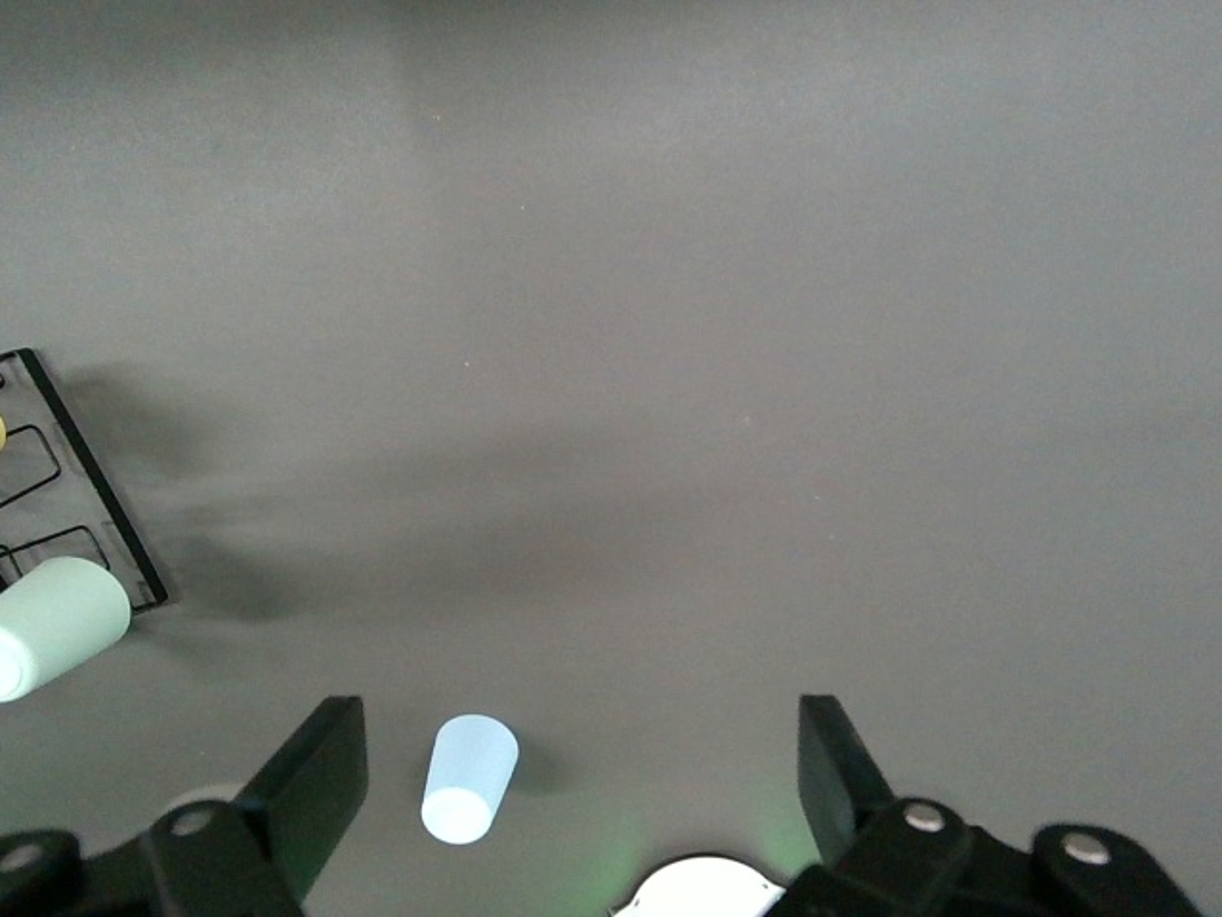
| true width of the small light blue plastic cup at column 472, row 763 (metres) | 0.07 |
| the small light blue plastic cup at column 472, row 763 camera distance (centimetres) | 62 |
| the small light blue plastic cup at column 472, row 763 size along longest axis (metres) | 0.11 |
